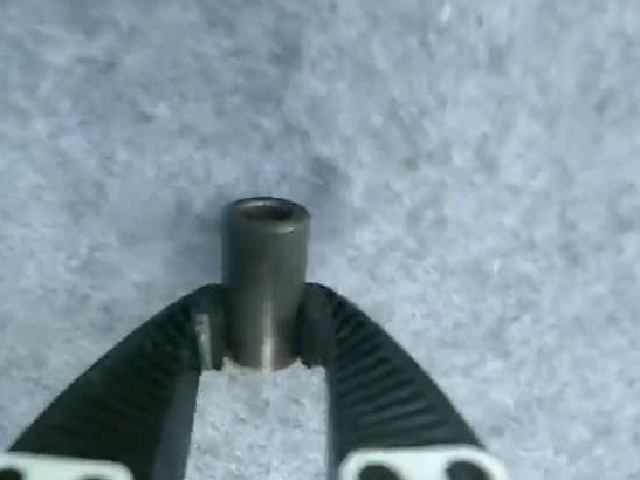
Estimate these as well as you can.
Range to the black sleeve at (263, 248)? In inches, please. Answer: 4.1
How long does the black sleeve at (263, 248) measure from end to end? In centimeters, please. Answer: 3.6
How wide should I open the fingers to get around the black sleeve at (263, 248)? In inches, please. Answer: 0.7
